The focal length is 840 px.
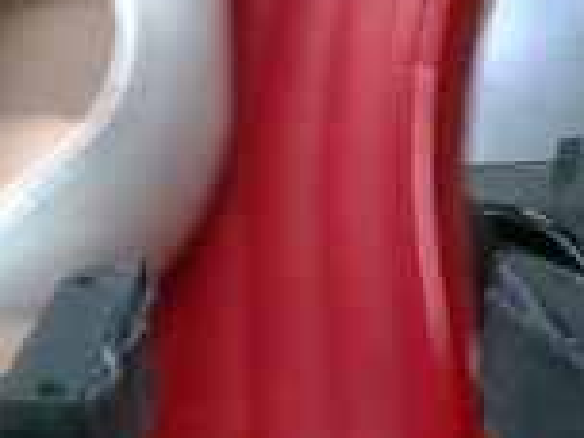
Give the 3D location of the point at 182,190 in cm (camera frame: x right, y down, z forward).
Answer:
(-2.4, -0.6, 18.2)

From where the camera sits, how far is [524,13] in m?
1.960

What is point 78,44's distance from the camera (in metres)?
0.197

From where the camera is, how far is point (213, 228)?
0.196m

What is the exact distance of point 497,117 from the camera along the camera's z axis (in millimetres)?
1767

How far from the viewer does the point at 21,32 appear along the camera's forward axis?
0.202m

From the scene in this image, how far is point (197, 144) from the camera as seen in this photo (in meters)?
0.183

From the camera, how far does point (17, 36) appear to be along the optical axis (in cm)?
20.3

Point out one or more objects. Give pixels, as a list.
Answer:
- red shelf [343, 201]

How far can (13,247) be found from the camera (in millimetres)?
159

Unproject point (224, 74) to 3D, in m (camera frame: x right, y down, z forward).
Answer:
(-0.015, -0.032, 0.191)
